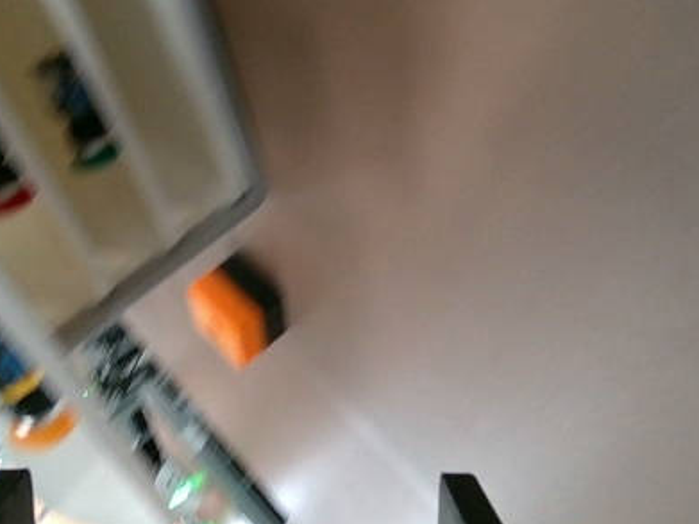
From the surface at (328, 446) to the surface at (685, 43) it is 0.724m.
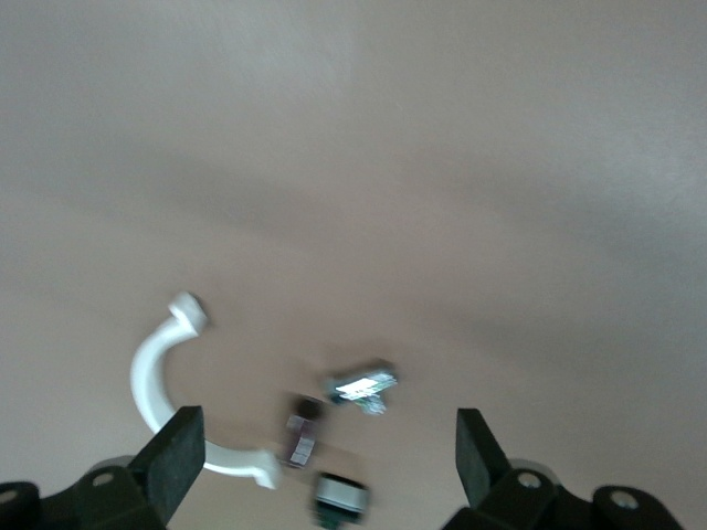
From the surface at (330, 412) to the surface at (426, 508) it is 0.143m.
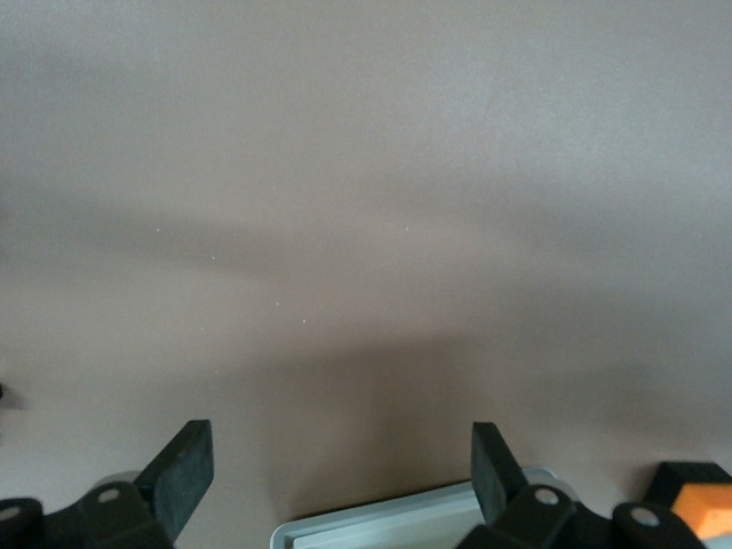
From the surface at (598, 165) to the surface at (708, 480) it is 0.362m.
